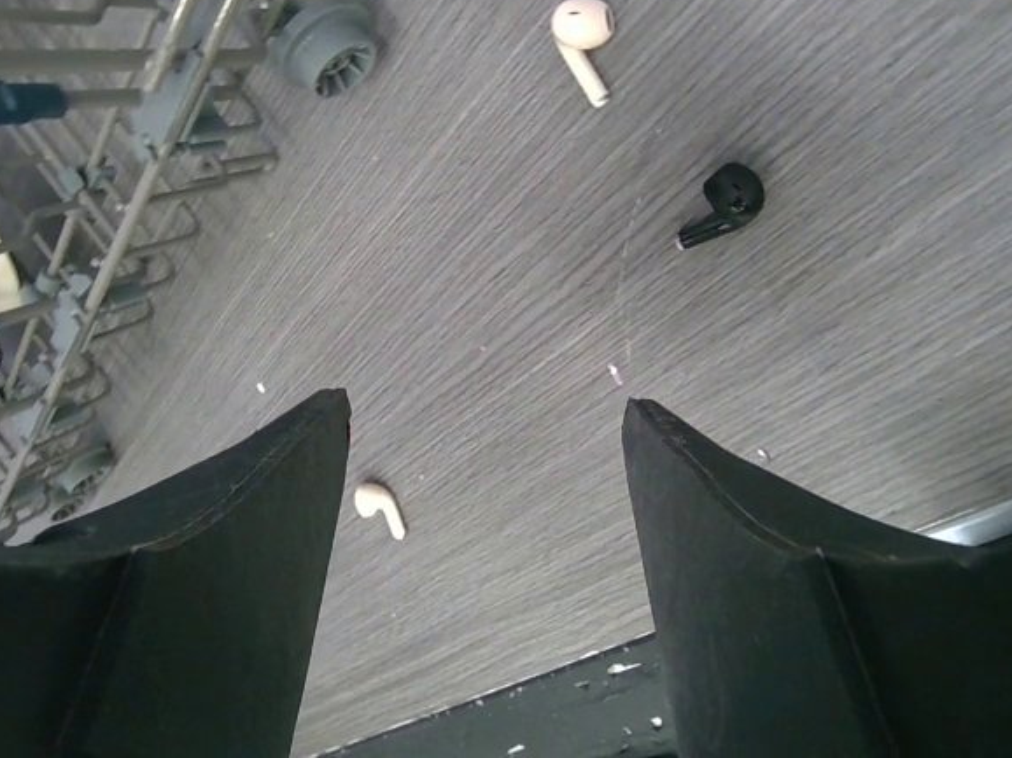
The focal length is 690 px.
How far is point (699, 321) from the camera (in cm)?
22.5
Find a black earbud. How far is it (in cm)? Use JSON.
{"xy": [722, 207], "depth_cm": 19.9}
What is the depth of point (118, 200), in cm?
32.6
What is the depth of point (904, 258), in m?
0.191
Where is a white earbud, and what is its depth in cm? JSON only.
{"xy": [377, 508], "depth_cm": 32.0}
